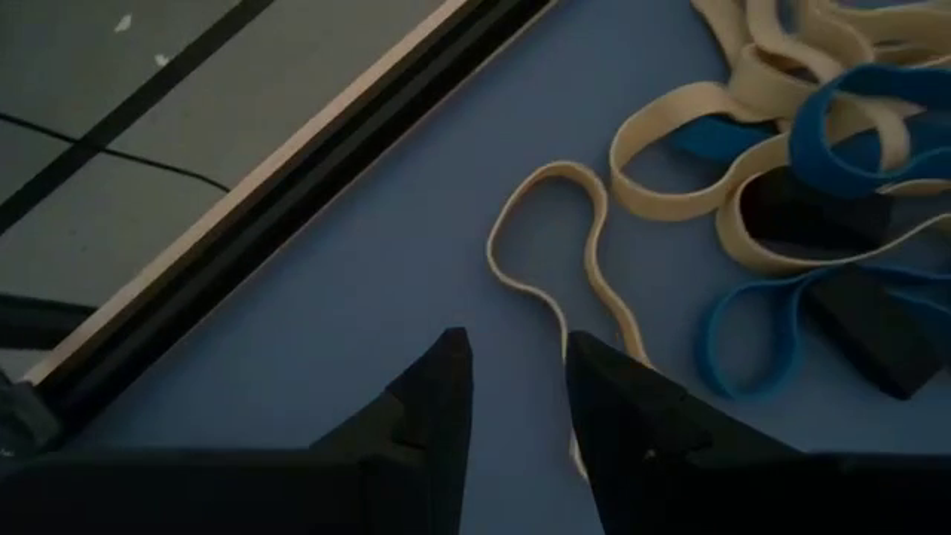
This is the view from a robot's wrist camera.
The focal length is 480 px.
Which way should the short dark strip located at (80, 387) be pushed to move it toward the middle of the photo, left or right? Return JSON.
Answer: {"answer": "right"}
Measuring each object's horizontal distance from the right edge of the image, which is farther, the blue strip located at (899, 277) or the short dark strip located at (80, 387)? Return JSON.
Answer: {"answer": "the short dark strip"}
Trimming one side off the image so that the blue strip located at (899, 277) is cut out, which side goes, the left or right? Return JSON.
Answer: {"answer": "right"}
